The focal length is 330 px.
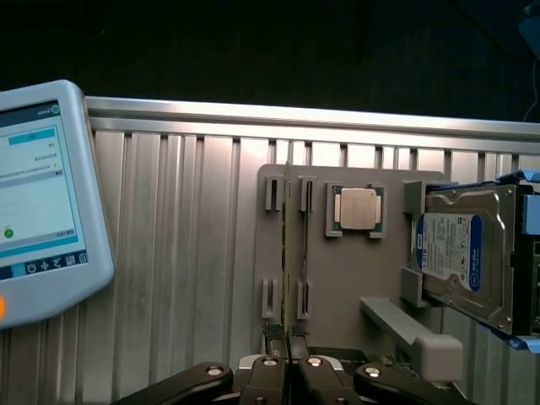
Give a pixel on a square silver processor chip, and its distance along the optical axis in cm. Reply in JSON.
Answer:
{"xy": [357, 207], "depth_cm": 35.3}

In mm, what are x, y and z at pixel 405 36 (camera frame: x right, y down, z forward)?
(507, -633, 1227)

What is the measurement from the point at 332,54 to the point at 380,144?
96.5 centimetres

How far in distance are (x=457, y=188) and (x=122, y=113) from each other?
346 millimetres

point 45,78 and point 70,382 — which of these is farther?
point 45,78

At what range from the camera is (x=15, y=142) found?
32.4 centimetres

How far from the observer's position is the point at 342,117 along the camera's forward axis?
0.37 m

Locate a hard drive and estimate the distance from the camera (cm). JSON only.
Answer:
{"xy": [462, 254], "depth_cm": 27.3}

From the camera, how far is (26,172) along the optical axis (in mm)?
324

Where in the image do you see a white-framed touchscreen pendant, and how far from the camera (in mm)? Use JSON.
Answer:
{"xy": [41, 195], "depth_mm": 323}

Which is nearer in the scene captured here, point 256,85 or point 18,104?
point 18,104

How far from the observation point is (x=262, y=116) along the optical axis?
36.7 cm

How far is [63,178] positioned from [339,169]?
0.28 meters

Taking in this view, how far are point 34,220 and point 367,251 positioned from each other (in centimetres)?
34.4

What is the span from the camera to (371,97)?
121.0 cm

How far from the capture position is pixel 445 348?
230 millimetres

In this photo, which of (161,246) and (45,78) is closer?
(161,246)

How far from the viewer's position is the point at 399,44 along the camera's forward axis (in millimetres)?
1224

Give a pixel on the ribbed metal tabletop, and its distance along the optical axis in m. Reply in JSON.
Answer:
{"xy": [186, 254], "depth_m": 0.362}

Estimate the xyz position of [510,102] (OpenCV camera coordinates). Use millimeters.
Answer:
(920, -397, 1256)

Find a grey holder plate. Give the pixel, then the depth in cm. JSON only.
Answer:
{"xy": [346, 278], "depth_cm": 36.5}

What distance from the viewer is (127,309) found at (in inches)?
14.15
